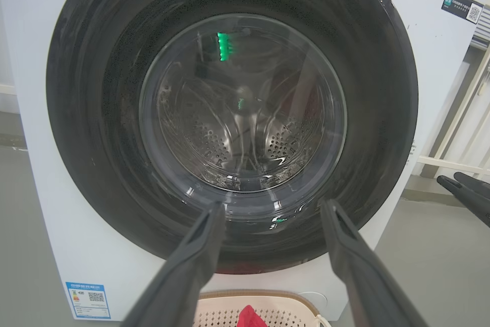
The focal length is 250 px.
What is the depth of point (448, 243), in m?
1.279
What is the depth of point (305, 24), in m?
0.300
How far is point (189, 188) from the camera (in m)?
0.407
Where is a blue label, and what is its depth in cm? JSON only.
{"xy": [87, 294], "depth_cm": 47.6}
